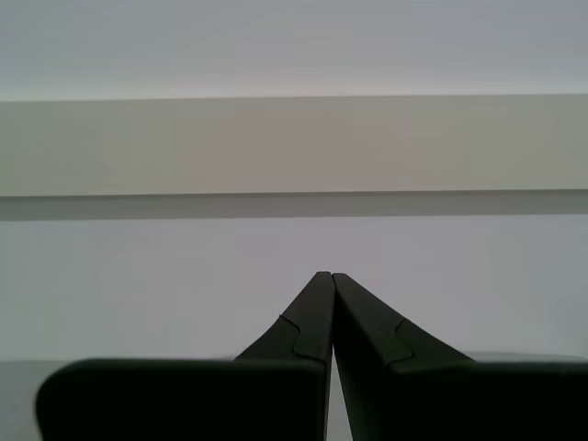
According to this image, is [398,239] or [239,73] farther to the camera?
[398,239]

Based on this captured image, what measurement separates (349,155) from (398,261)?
0.601 feet

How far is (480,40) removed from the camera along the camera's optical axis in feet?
1.369

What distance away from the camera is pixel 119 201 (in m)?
0.515

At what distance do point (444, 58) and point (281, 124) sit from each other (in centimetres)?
21.1

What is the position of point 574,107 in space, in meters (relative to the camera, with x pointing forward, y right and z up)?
(0.420, 0.328, 0.138)

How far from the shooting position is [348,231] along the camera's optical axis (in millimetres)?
520

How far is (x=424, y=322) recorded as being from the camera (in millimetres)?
556

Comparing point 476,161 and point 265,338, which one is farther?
point 476,161

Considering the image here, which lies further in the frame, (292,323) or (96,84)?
(96,84)

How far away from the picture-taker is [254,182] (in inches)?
18.44

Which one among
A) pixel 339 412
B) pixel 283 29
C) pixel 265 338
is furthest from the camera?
pixel 339 412

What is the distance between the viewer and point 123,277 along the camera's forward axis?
1.788 ft

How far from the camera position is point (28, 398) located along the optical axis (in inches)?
20.43

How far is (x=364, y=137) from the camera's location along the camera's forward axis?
0.441m

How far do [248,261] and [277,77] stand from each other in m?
0.261

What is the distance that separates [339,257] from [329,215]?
2.64 inches

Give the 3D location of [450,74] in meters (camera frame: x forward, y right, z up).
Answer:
(0.429, 0.183, 0.179)

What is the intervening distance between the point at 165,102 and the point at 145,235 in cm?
20.4

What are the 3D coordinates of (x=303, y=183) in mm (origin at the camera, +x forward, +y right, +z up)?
(468, 5, 51)

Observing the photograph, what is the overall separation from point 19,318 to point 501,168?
2.467ft

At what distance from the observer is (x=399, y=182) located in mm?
466

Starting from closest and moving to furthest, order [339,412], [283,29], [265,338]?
[265,338]
[283,29]
[339,412]
